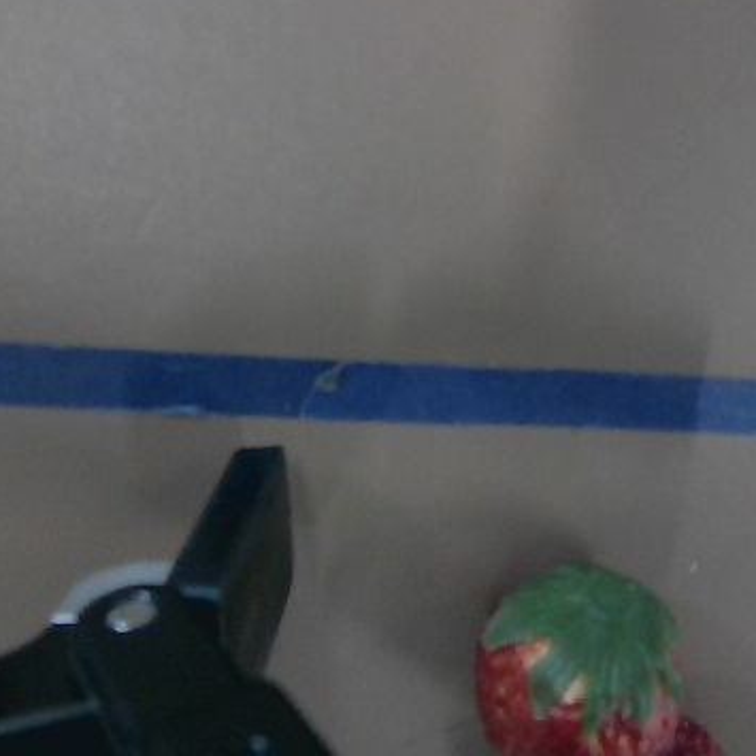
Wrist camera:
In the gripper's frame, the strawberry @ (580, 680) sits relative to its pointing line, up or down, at 2 cm down.
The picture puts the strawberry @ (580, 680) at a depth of 14 cm.
